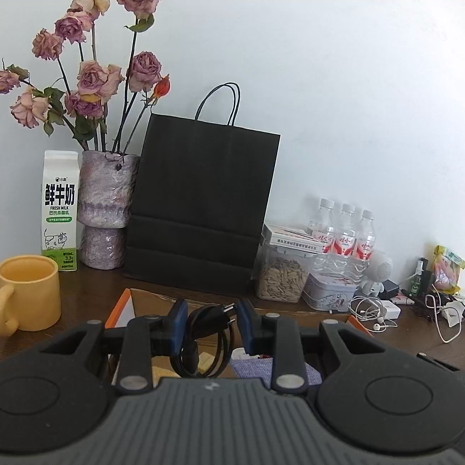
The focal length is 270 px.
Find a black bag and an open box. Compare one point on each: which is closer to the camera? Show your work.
Black bag: at (199, 211), depth ≈ 49.9 cm
Open box: at (123, 311), depth ≈ 29.0 cm
Comparison: 29.0 < 49.9
Answer: open box
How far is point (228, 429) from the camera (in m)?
0.04
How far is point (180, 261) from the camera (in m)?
0.52
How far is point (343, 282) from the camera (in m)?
0.54
